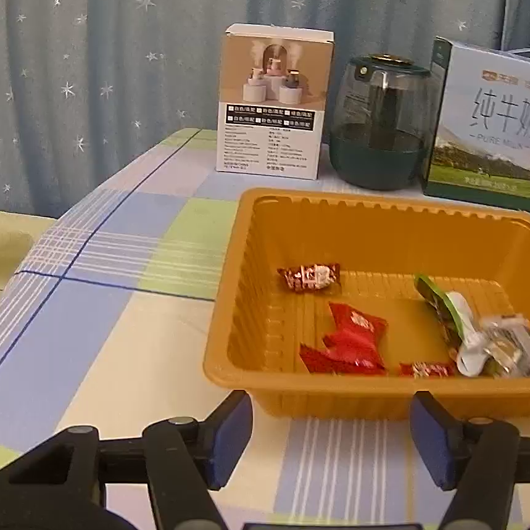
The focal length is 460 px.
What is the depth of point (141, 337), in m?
0.328
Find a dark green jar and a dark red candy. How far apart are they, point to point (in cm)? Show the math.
Dark green jar: pixel (381, 122), depth ~ 53.5 cm
Dark red candy: pixel (310, 277), depth ~ 38.1 cm
Difference in the image plane ~ 20.9 cm
Depth difference = 53.5 - 38.1 = 15.4 cm
Distance = sqrt(difference in the image plane**2 + depth difference**2) = sqrt(20.9**2 + 15.4**2) = 26.0 cm
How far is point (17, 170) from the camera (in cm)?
86.1
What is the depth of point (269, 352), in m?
0.330
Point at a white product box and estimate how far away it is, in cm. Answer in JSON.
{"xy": [271, 102], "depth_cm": 53.4}
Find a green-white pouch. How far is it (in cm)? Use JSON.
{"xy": [447, 307], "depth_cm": 35.0}
